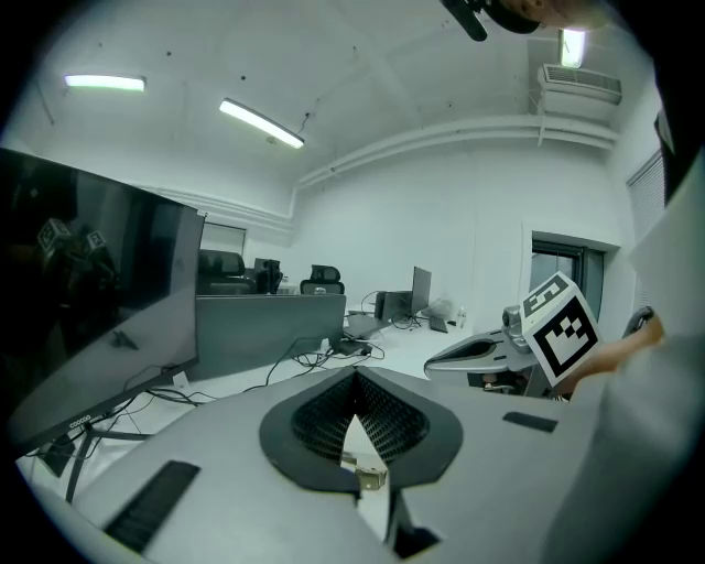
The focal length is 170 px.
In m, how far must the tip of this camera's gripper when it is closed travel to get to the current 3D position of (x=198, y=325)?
0.49

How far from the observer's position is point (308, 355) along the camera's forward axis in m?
0.65

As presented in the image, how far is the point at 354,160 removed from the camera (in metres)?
2.25

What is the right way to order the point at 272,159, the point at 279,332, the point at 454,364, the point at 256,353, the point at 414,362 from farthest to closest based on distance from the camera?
the point at 272,159 > the point at 414,362 > the point at 279,332 > the point at 256,353 > the point at 454,364

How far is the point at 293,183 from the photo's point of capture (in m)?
3.29

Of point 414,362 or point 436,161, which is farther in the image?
point 436,161

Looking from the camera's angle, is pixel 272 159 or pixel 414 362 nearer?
pixel 414 362

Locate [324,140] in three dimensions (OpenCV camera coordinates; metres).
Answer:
(-0.481, -2.510, 2.366)

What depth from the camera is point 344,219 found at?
9.065 ft

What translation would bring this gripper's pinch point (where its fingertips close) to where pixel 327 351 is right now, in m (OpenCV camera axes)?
(-0.115, 0.252, 0.592)

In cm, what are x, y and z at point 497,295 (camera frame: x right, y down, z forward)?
(153.3, 13.2, 142.3)

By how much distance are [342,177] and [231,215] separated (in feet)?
7.42

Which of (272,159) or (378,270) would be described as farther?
(272,159)

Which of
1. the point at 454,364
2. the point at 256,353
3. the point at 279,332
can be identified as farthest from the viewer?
the point at 279,332

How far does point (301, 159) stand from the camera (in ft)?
9.26

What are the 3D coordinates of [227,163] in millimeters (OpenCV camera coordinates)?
(-2247, -2169, 2193)

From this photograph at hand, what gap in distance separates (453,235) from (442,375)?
6.600 feet

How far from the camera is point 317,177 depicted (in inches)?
110.20

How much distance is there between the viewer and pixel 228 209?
2.36 meters

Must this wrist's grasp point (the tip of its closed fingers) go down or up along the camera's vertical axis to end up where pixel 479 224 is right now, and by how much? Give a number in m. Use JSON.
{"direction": "up", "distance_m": 0.719}

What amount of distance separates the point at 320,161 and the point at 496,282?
11.913 feet

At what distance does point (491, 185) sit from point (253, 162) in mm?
3915

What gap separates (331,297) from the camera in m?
0.73

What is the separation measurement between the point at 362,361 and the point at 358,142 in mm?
3308

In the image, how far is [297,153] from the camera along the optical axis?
2.67 metres

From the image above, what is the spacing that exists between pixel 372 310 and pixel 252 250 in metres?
2.86

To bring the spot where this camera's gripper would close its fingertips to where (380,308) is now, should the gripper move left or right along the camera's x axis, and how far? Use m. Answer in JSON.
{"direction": "right", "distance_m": 0.191}
